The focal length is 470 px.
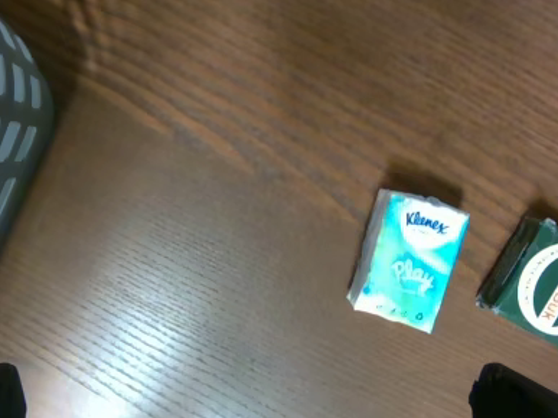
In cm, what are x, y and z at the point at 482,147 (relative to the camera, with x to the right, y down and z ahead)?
(12.9, -3.9, 30.9)

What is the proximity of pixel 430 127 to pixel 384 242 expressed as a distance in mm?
85

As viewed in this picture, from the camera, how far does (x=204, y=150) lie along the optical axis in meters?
0.30

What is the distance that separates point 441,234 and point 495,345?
9.5 centimetres

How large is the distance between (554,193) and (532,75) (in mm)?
76

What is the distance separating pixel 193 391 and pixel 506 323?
0.21 meters

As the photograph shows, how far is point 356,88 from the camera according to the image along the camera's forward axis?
0.30 metres

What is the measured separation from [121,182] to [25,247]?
0.264ft

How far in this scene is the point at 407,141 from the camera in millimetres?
308

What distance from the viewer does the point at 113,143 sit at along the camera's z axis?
11.88 inches

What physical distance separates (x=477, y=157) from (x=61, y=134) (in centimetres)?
27.1

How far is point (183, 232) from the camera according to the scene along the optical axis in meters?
0.31

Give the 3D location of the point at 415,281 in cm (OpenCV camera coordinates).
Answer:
(8.0, 4.3, 28.1)

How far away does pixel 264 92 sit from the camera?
30.3 centimetres

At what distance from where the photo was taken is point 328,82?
0.998ft

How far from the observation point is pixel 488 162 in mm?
310

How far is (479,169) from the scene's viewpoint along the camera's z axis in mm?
310

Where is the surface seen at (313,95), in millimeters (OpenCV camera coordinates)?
(21, -72, 304)
